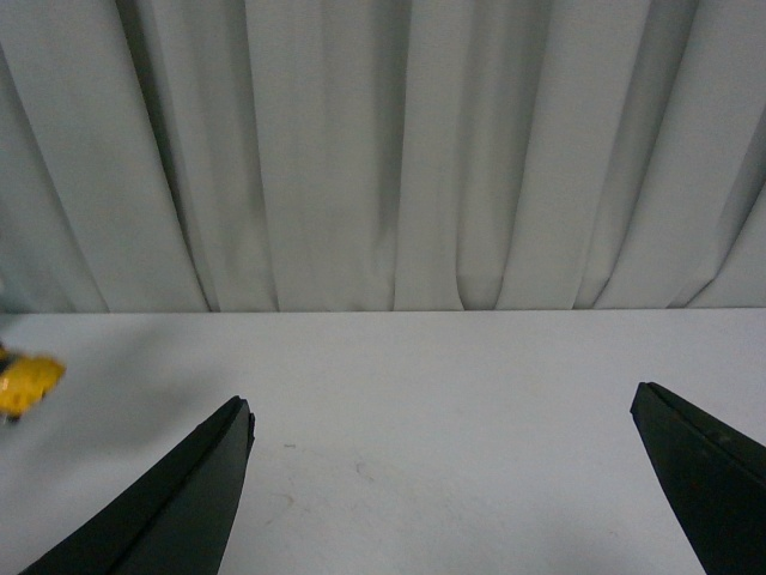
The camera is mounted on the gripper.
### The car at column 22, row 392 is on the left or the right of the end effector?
Left

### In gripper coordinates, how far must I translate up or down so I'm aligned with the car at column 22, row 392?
11.9 centimetres down

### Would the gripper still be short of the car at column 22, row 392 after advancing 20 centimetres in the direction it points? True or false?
False

